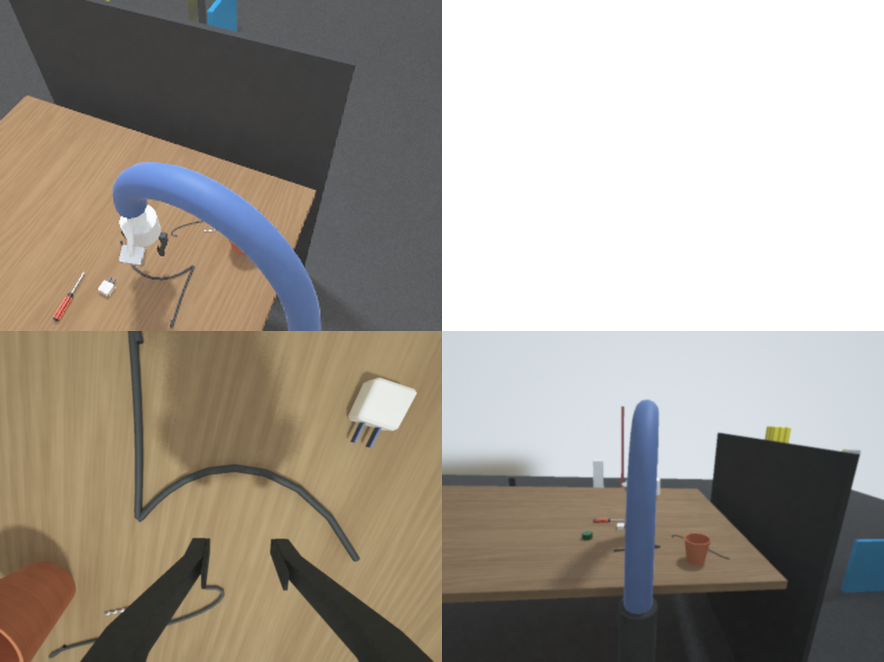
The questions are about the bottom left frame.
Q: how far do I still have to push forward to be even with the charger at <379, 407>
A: 4.1 cm
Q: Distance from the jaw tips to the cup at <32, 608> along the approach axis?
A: 2.3 cm
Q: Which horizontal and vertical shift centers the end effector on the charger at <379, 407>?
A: right: 9.8 cm; up: 8.6 cm
